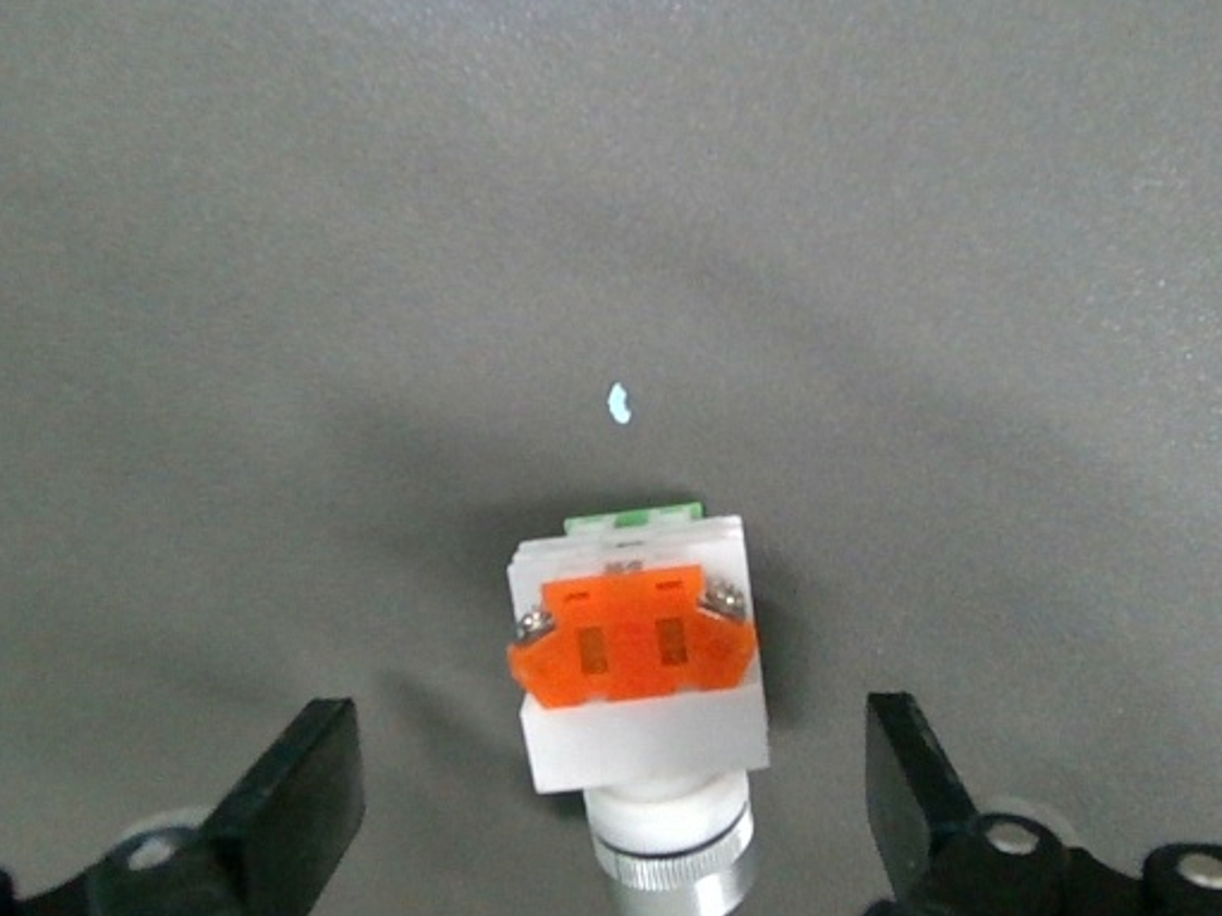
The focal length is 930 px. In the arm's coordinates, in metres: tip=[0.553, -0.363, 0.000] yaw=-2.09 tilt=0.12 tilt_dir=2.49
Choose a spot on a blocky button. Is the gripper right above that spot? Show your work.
Blocky button: at (632, 687)
Spot straight below the gripper: (616, 762)
Gap right in the picture ≈ 0.005 m
Gap up in the picture ≈ 0.027 m
Picture right, in the arm's axes = (cos(yaw), sin(yaw)) = (cos(-2.09), sin(-2.09)) = (-0.496, -0.868)
Picture up, in the arm's axes = (-sin(yaw), cos(yaw)) = (0.868, -0.496)
Move = gap right × picture right + gap up × picture up = 0.005 × (-0.496, -0.868) + 0.027 × (0.868, -0.496) = (0.021, -0.018) m
Target = tip + move = (0.553, -0.363) + (0.021, -0.018) = (0.574, -0.381) m
Distance to move = √(0.021² + (-0.018)²) = 0.028 m
Lined up (within 0.02 m)? 0.028 ≥ 0.02, so no
